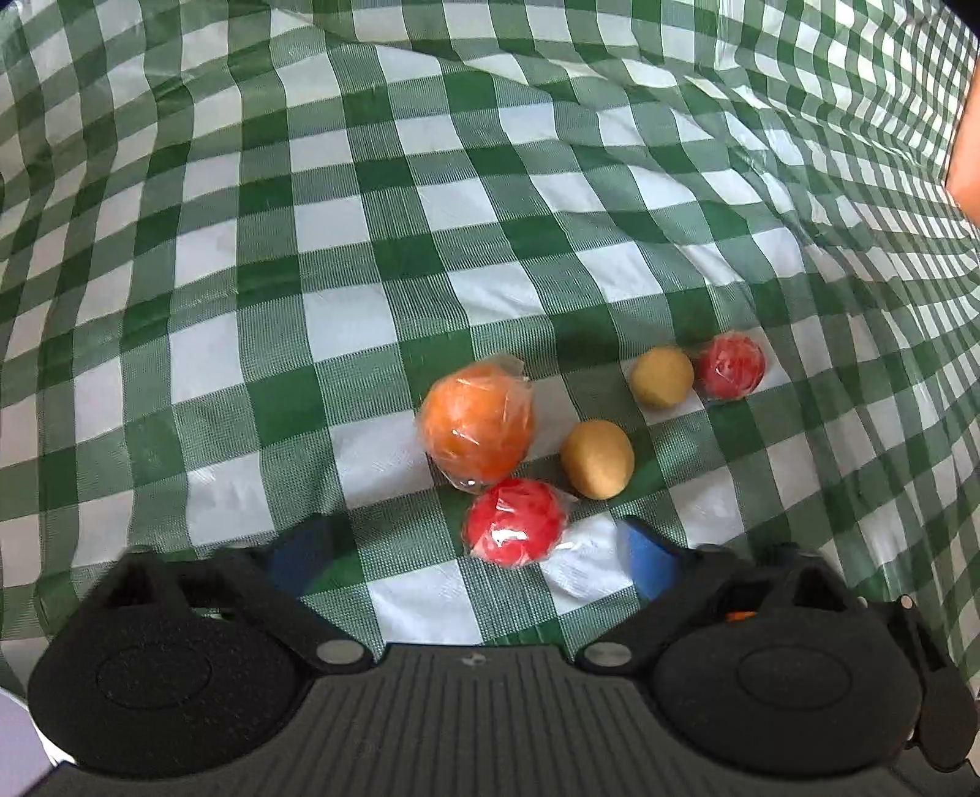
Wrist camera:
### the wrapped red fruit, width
3.0cm

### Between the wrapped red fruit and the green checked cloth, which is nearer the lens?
the wrapped red fruit

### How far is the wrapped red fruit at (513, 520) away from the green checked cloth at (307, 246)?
14.3cm

